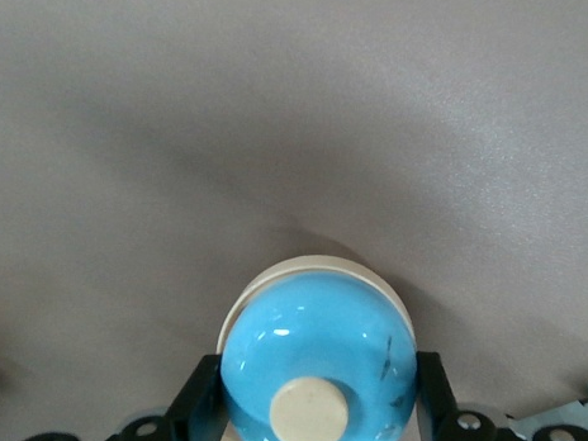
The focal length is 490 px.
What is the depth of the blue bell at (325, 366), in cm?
13.5
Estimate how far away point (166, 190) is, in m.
0.186
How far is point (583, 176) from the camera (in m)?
0.177
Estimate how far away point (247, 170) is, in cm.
18.3
